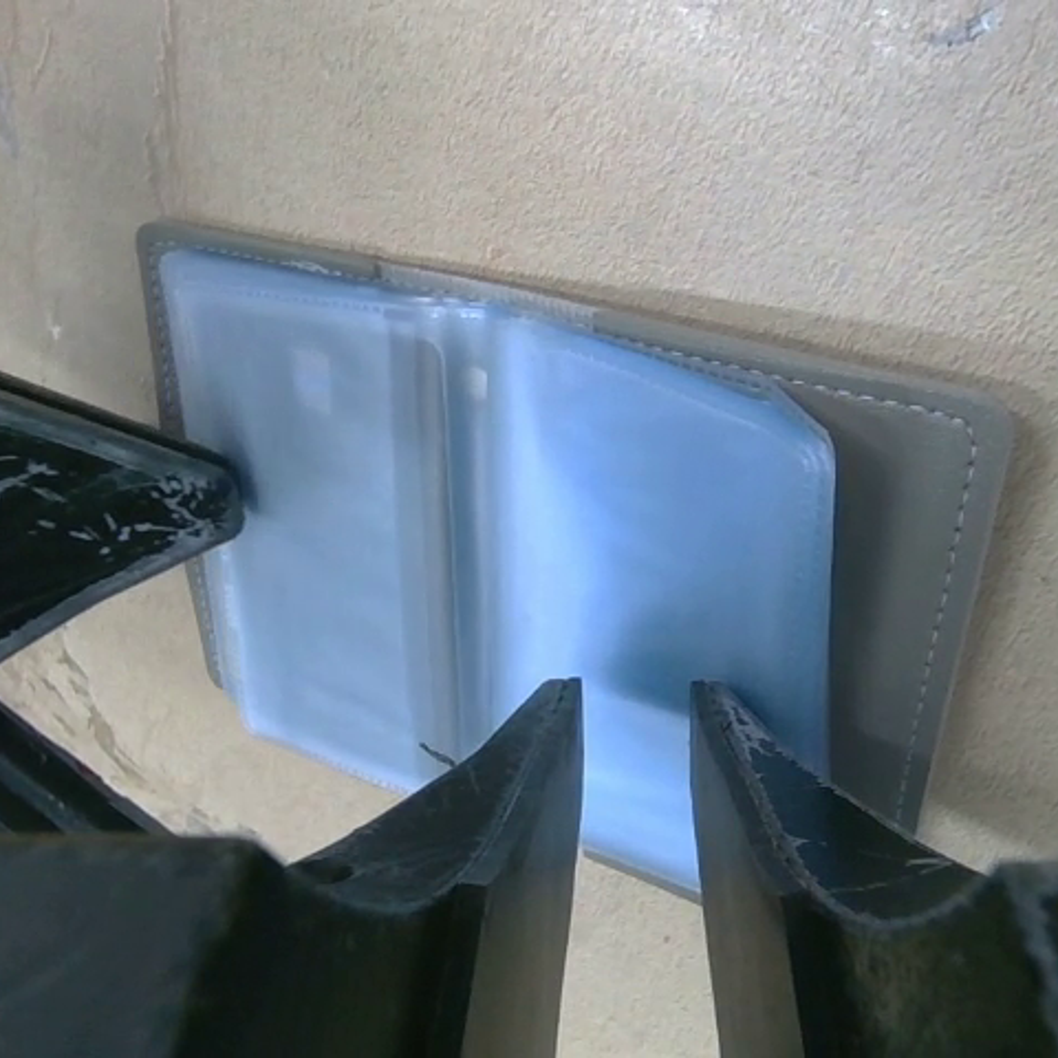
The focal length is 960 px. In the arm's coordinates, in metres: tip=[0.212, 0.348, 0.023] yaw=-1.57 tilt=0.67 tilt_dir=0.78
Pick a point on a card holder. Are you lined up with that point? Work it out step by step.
Card holder: at (541, 501)
Going straight down, the gripper lands at: (656, 691)
Gap right in the picture ≈ -0.020 m
Gap up in the picture ≈ 0.029 m
Picture right, in the arm's axes = (cos(yaw), sin(yaw)) = (cos(-1.57), sin(-1.57)) = (0.001, -1.000)
Picture up, in the arm's axes = (-sin(yaw), cos(yaw)) = (1.000, 0.001)
Move = gap right × picture right + gap up × picture up = -0.020 × (0.001, -1.000) + 0.029 × (1.000, 0.001) = (0.029, 0.020) m
New position = tip + move = (0.212, 0.348) + (0.029, 0.020) = (0.241, 0.368) m
Length of the move = √(0.029² + 0.020²) = 0.035 m
Lined up (within 0.02 m)? 0.035 ≥ 0.02, so no
